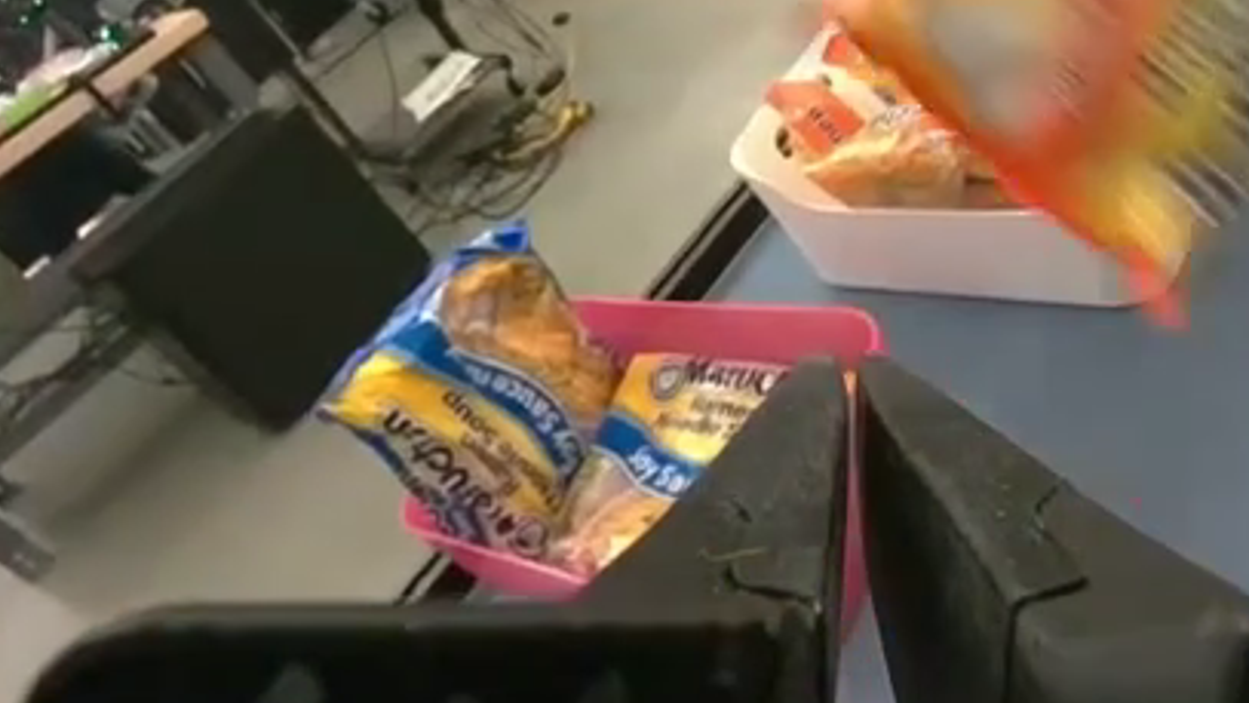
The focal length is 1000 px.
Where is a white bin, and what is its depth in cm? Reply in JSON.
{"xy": [998, 256], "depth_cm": 40.6}
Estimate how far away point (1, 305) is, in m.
2.335
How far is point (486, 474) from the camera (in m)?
0.403
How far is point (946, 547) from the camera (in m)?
0.070
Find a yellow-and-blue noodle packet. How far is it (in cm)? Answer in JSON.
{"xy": [474, 394], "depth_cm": 40.3}
